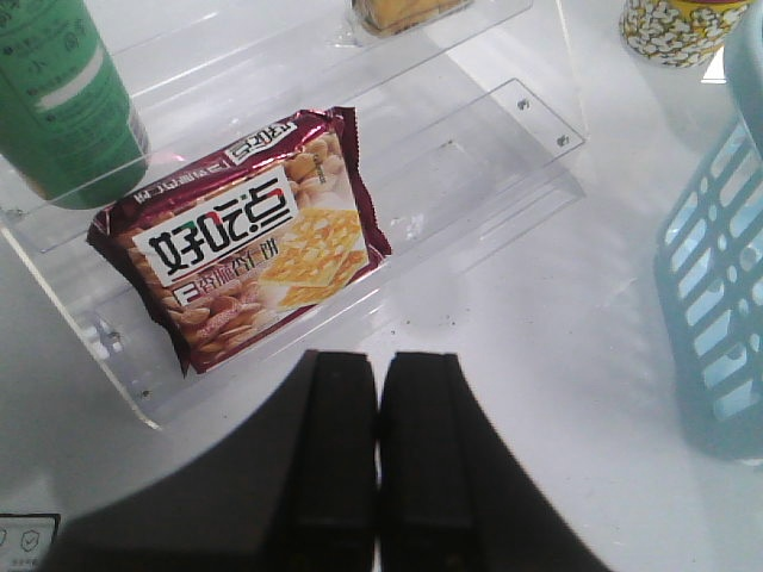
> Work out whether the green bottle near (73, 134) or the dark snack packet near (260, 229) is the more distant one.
The dark snack packet is further away.
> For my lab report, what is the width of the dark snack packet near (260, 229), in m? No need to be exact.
Around 0.13 m, I'd say.
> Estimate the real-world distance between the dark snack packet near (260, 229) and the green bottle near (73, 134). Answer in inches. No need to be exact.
Close to 4 in.
